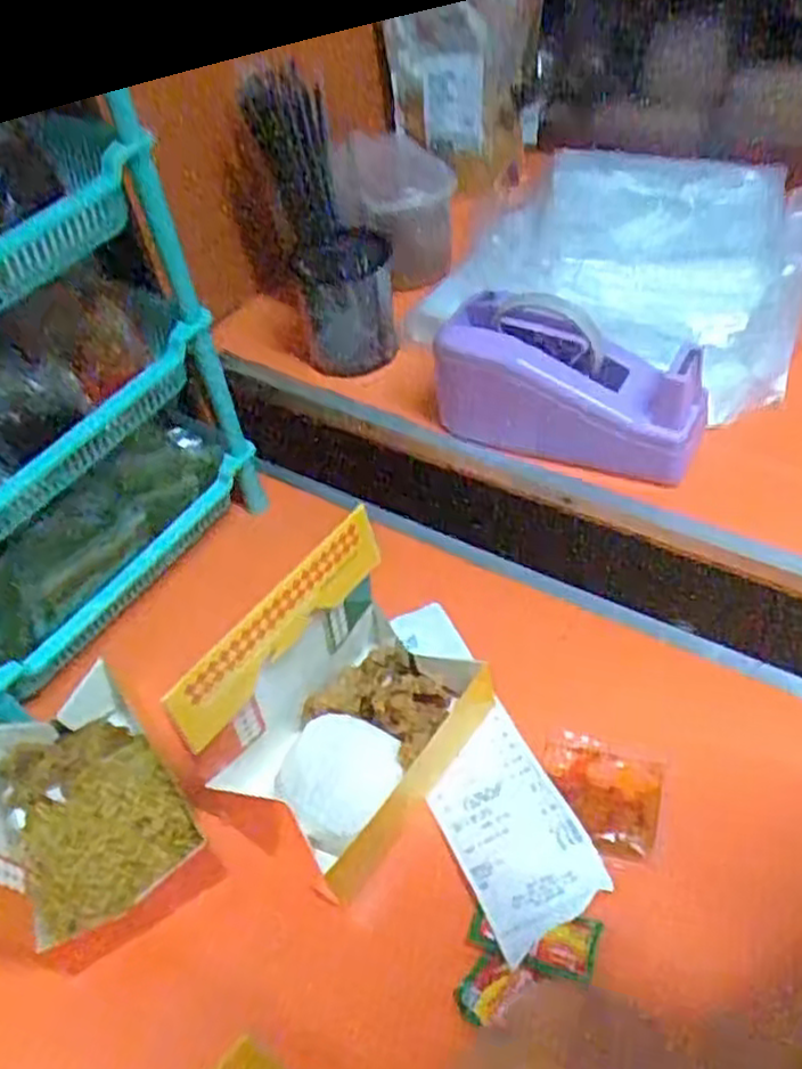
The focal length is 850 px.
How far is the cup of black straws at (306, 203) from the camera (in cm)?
73.6
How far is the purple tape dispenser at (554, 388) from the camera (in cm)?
63.2
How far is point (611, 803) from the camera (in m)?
0.561
